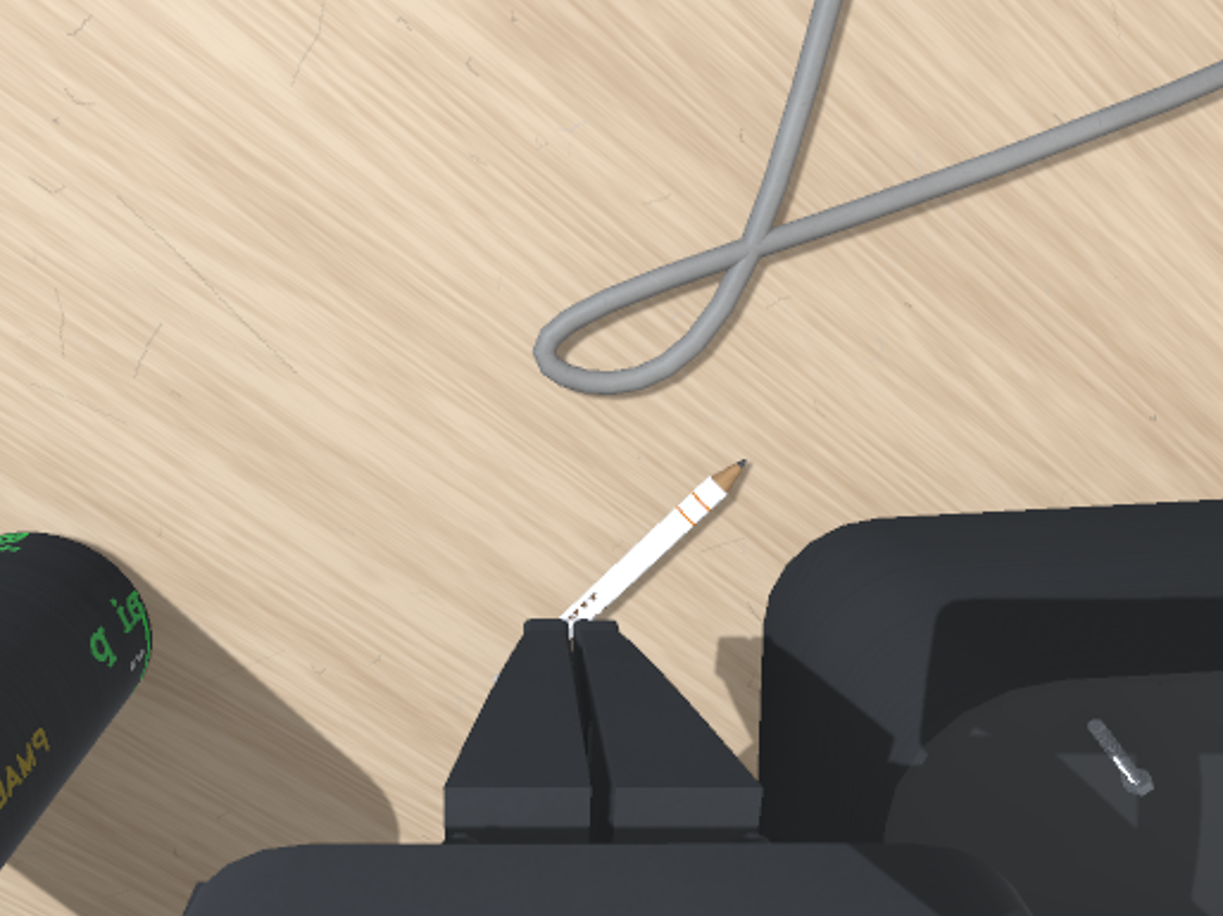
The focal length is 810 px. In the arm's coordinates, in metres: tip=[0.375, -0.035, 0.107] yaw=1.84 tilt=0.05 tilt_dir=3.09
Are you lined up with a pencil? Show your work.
Pencil: pixel (653, 546)
Spot straight below the gripper: (547, 486)
Gap right in the image ≈ 0.032 m
Gap up in the image ≈ -0.017 m
Image right, in the arm's axes = (cos(yaw), sin(yaw)) = (cos(1.84), sin(1.84)) = (-0.266, 0.964)
Image up, in the arm's axes = (-sin(yaw), cos(yaw)) = (-0.964, -0.266)
Move = gap right × image right + gap up × image up = 0.032 × (-0.266, 0.964) + (-0.017) × (-0.964, -0.266) = (0.008, 0.035) m
Goal = tip + move = (0.375, -0.035) + (0.008, 0.035) = (0.383, 0.000) m
Length of the move = √(0.008² + 0.035²) = 0.036 m
Lined up (within 0.02 m)? 0.036 ≥ 0.02, so no
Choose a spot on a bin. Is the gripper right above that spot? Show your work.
Bin: pixel (1033, 769)
Spot straight below the gripper: (547, 486)
Gap right in the image ≈ 0.167 m
Gap up in the image ≈ -0.103 m
Image right, in the arm's axes = (cos(yaw), sin(yaw)) = (cos(1.84), sin(1.84)) = (-0.266, 0.964)
Image up, in the arm's axes = (-sin(yaw), cos(yaw)) = (-0.964, -0.266)
Move = gap right × image right + gap up × image up = 0.167 × (-0.266, 0.964) + (-0.103) × (-0.964, -0.266) = (0.055, 0.188) m
Goal = tip + move = (0.375, -0.035) + (0.055, 0.188) = (0.430, 0.153) m
Length of the move = √(0.055² + 0.188²) = 0.196 m
Lined up (within 0.02 m)? 0.196 ≥ 0.02, so no
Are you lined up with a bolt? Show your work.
Bolt: pixel (1121, 760)
Spot straight below the gripper: (547, 486)
Gap right in the image ≈ 0.192 m
Gap up in the image ≈ -0.094 m
Image right, in the arm's axes = (cos(yaw), sin(yaw)) = (cos(1.84), sin(1.84)) = (-0.266, 0.964)
Image up, in the arm's axes = (-sin(yaw), cos(yaw)) = (-0.964, -0.266)
Move = gap right × image right + gap up × image up = 0.192 × (-0.266, 0.964) + (-0.094) × (-0.964, -0.266) = (0.040, 0.210) m
Goal = tip + move = (0.375, -0.035) + (0.040, 0.210) = (0.415, 0.175) m
Length of the move = √(0.040² + 0.210²) = 0.214 m
Lined up (within 0.02 m)? 0.214 ≥ 0.02, so no
